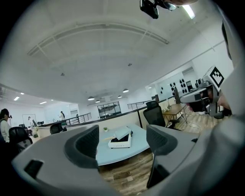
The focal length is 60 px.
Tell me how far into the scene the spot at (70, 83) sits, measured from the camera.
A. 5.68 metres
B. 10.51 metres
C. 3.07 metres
C. 3.07 metres
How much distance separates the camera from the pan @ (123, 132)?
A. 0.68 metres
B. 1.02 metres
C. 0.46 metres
A. 0.68 metres
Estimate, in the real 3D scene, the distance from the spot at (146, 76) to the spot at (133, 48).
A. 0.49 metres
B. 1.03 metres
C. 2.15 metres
C. 2.15 metres
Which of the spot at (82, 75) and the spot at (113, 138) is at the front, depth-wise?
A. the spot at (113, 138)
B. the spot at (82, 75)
A. the spot at (113, 138)
